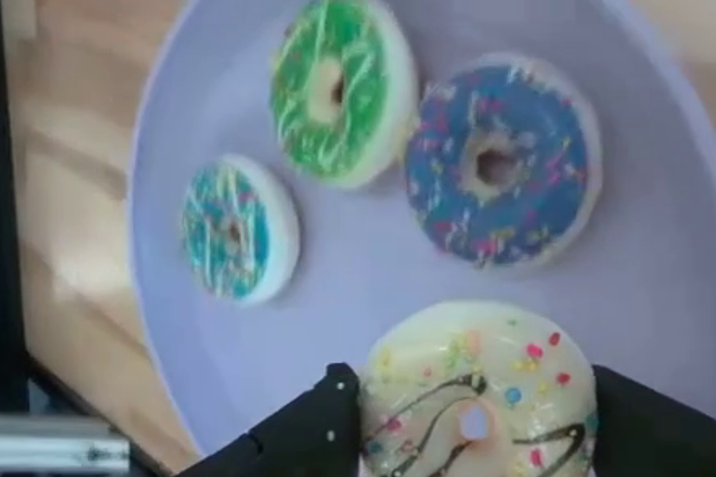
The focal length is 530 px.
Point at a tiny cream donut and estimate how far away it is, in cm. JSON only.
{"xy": [479, 398], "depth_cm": 9.2}
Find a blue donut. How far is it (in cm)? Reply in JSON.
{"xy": [502, 114], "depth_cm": 11.8}
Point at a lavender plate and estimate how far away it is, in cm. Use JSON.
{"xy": [645, 290], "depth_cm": 11.8}
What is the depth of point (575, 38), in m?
0.108
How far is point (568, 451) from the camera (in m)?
0.092
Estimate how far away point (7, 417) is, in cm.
27.9
